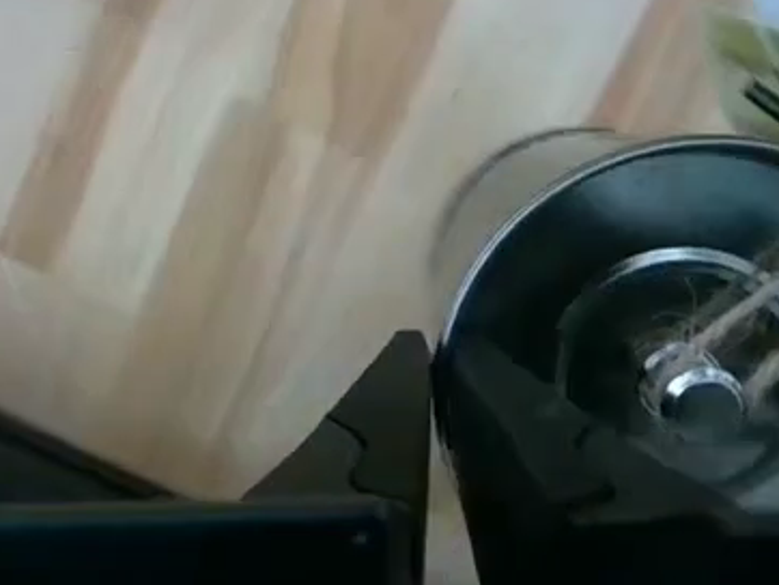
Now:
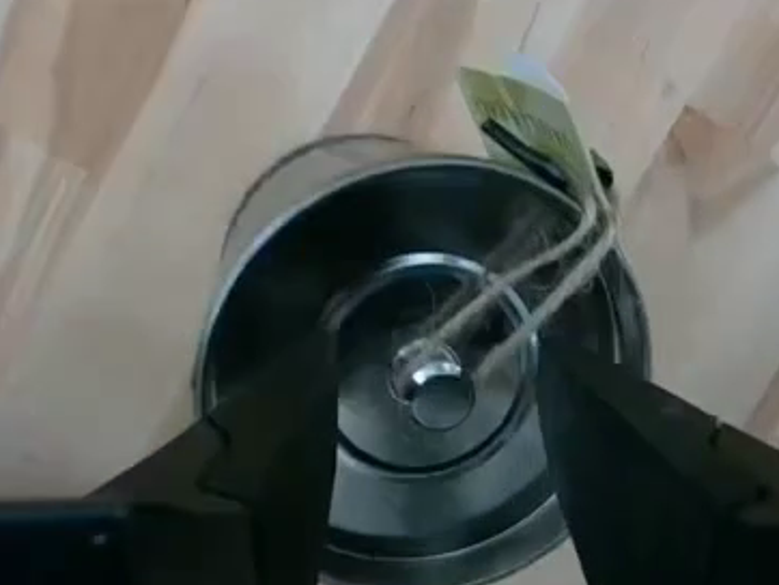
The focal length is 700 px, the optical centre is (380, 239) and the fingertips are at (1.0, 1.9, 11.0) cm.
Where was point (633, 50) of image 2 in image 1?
out of view
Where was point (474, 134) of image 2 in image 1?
[735, 102]
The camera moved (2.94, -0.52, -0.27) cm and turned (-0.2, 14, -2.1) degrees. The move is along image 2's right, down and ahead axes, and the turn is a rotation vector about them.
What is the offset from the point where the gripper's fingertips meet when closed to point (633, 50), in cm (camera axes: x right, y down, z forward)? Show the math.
Match in image 1: out of view, so can't triangulate
Depth ≈ 21.7 cm
Right of the camera = (x - centre x) · depth / focal length = (633 - 380) · 21.7 / 700 = 7.8 cm
Down from the camera = (y - centre y) · depth / focal length = (50 - 239) · 21.7 / 700 = -5.9 cm
Offset = (right, down, depth) - fingertips = (7.8, -5.9, 21.7) - (1.0, 1.9, 11.0) = (6.8, -7.8, 10.7) cm
Would closing now pinch that exact spot? no
